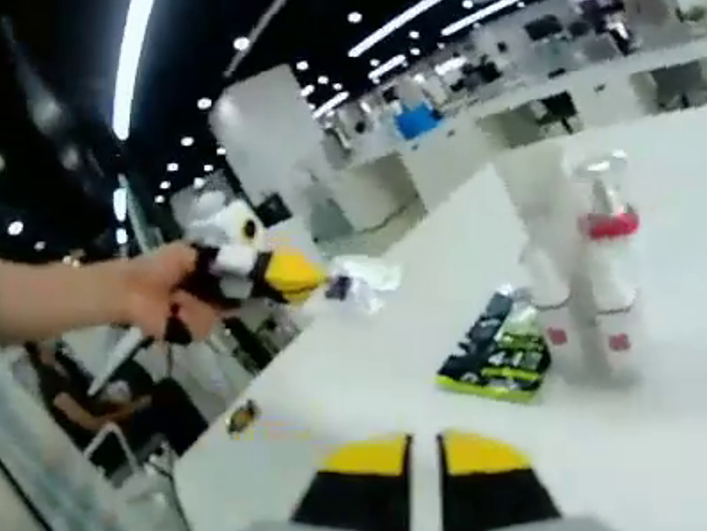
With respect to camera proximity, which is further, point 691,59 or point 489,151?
point 489,151

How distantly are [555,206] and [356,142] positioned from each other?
3.661 meters

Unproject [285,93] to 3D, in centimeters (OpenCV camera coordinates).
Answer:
(-95.1, -217.6, 436.8)

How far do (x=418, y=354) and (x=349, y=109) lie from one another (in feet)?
17.019

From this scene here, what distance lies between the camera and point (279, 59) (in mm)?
4479

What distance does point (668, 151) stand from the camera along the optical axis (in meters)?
0.478

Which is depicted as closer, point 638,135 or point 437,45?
point 638,135

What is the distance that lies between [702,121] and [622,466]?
0.808 m

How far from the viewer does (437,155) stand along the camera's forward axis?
107.80 inches

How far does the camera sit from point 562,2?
363.4 centimetres

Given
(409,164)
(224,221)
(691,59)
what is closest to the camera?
(224,221)

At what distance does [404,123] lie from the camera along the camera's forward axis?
2.996 m

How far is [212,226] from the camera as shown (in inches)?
13.57

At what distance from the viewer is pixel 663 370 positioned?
0.202 m

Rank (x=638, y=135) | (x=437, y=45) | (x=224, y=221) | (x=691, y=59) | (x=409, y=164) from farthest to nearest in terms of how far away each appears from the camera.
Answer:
(x=437, y=45)
(x=409, y=164)
(x=691, y=59)
(x=638, y=135)
(x=224, y=221)

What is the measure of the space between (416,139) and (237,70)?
2.887 m

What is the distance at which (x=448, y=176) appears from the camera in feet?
9.155

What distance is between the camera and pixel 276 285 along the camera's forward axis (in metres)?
0.288

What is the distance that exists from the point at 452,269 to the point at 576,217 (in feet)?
1.110

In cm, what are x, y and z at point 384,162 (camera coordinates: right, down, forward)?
(30.2, -107.2, 376.9)

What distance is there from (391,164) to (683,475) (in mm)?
3856

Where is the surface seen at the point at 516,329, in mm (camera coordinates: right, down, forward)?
(163, 66, 349)
